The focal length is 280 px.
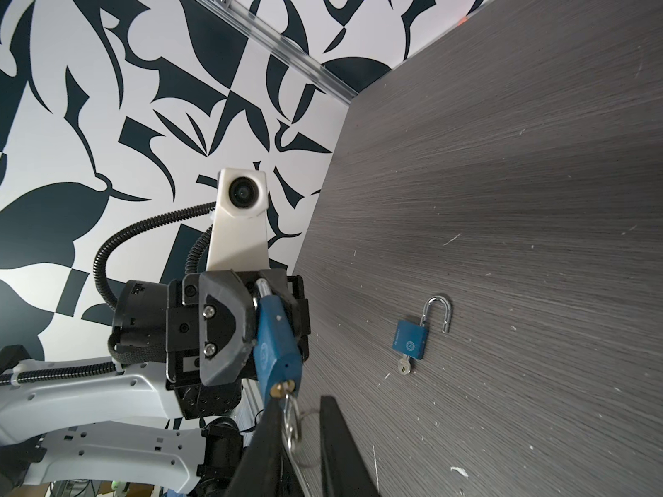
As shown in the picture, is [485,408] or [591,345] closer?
[591,345]

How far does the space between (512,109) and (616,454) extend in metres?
0.306

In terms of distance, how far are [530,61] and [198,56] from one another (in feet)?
2.129

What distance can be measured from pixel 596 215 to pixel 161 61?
78.1cm

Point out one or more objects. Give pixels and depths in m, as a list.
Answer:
- silver key (287, 398): 0.105 m

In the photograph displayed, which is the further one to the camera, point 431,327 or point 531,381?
point 431,327

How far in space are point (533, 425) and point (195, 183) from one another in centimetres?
70.0

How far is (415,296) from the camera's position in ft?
1.188

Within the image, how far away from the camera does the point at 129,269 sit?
1.964 feet

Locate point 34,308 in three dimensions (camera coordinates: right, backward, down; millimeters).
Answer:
(-626, -518, 118)

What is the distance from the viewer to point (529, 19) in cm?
36.5

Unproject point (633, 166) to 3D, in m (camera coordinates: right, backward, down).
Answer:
(0.225, -0.238, -0.058)

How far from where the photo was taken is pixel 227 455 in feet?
1.309

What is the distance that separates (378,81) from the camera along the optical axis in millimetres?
658

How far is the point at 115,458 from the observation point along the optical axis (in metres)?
0.319

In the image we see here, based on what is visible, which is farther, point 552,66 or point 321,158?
point 321,158

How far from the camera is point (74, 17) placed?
1.686ft

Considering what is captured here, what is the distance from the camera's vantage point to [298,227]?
2.586 ft
